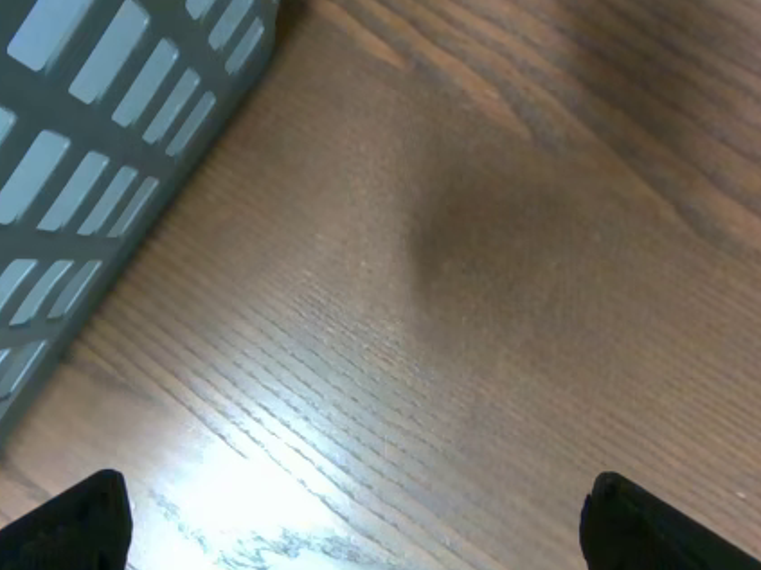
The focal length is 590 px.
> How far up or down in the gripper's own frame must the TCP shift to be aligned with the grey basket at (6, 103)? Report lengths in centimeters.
up: 5.6
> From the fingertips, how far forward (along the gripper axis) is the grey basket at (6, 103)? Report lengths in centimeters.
5.4
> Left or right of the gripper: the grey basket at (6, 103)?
left
